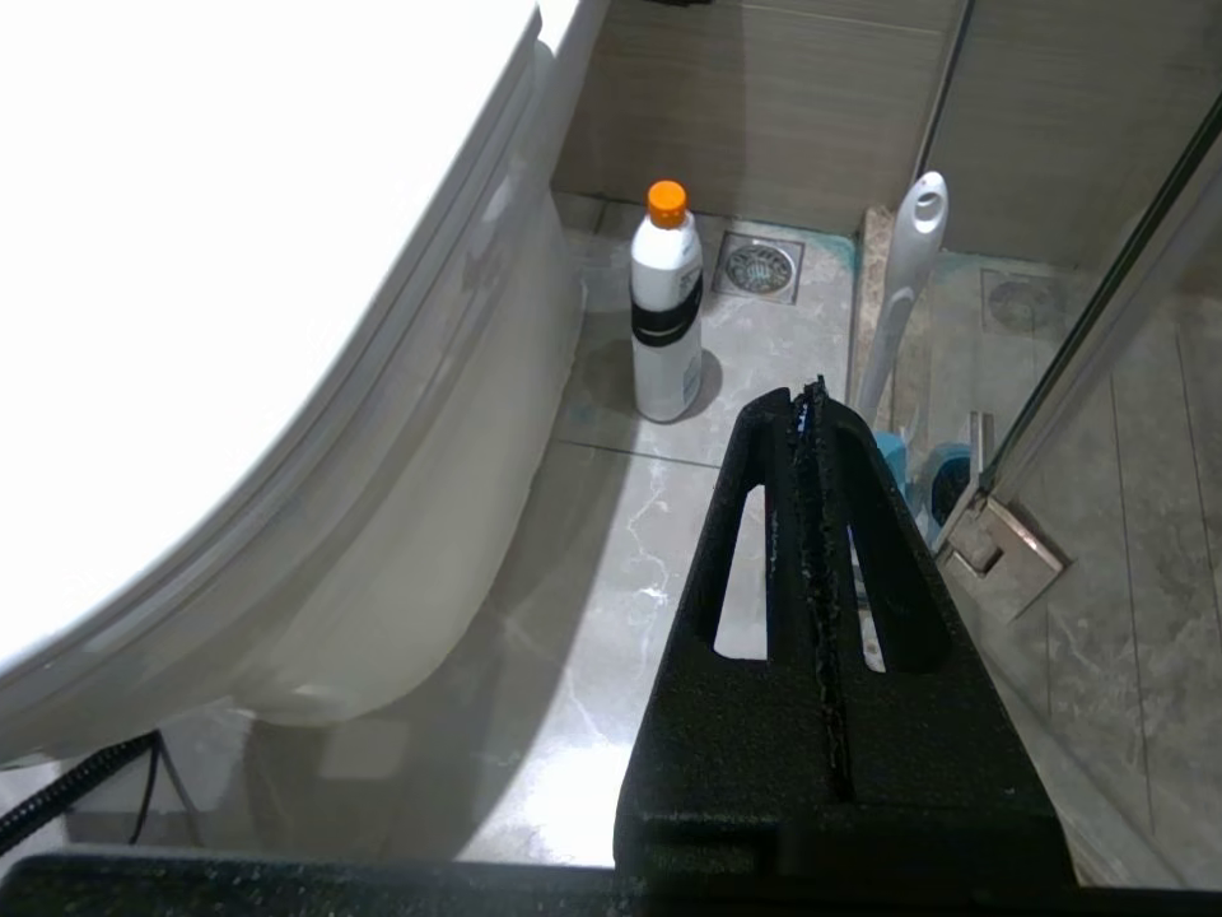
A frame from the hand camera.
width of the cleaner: 2.4 in.
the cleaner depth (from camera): 26.2 in.
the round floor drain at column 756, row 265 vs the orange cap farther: The round floor drain.
